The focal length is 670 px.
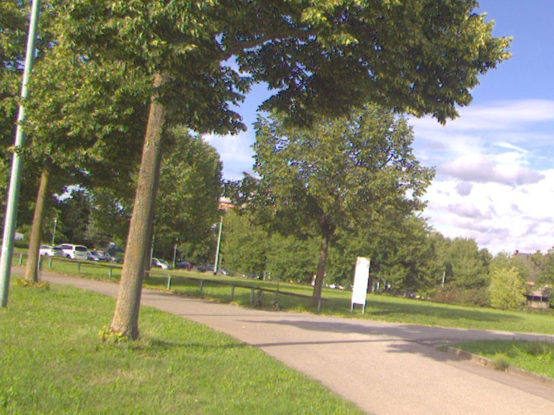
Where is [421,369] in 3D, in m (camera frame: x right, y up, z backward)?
(2.41, -2.61, -10.89)

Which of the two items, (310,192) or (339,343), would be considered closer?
(339,343)

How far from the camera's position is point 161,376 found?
8284 mm

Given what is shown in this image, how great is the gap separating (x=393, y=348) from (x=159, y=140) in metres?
6.34

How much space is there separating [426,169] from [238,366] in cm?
1464

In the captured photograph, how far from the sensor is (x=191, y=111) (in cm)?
917

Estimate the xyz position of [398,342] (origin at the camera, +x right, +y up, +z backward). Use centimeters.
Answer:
(278, -298, -1515)

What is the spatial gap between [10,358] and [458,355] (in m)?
8.25

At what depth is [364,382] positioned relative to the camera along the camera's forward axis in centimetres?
921

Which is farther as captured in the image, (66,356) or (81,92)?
(81,92)

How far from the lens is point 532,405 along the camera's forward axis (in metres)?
8.23

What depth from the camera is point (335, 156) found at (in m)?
21.1

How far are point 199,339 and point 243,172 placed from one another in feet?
33.6

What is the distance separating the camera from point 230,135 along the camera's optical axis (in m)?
9.38

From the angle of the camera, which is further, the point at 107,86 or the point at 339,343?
the point at 339,343

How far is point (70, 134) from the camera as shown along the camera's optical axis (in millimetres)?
11883

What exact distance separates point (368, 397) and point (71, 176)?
14.6m

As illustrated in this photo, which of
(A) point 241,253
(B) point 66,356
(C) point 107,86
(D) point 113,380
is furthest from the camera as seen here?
(A) point 241,253

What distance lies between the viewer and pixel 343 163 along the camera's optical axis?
72.7ft

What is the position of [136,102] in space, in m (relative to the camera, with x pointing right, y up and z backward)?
(-2.12, 1.56, -11.65)

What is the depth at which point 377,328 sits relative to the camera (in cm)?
1873

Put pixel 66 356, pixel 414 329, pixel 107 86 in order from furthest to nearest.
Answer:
pixel 414 329
pixel 107 86
pixel 66 356

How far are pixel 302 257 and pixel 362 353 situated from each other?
52166 millimetres
